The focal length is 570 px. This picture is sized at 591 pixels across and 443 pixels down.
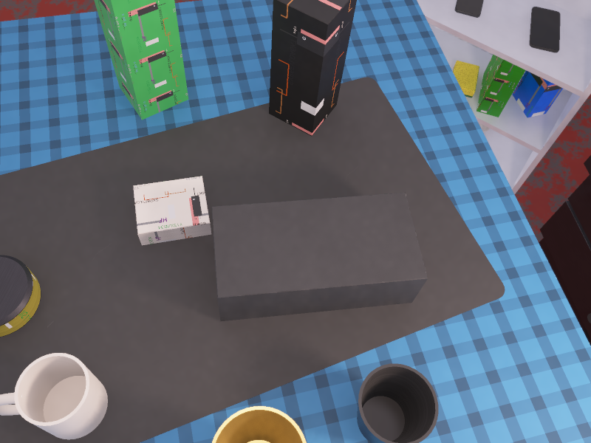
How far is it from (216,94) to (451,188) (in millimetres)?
348

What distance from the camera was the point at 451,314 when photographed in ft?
2.141

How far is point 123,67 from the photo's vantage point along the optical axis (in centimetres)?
70.4

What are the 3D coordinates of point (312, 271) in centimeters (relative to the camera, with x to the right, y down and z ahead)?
(1.8, 5.2, 59.0)

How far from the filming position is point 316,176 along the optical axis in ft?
2.412

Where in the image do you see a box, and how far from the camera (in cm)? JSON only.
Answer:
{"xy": [171, 210], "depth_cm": 66.2}

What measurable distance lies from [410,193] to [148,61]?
14.45 inches

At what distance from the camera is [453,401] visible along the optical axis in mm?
604

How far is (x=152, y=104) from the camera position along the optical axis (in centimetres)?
75.1

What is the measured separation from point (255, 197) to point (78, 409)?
0.322 meters

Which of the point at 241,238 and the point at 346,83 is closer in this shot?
the point at 241,238

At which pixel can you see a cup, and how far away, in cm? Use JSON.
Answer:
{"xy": [397, 405], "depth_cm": 59.4}

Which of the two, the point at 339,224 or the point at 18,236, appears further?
the point at 18,236

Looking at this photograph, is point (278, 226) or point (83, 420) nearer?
point (83, 420)

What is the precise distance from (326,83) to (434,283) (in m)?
0.278

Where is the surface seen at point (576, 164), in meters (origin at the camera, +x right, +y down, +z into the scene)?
(0.951, -0.194, 1.912)

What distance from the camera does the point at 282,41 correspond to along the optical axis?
25.94 inches

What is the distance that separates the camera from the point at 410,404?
1.880ft

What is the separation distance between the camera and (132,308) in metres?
0.631
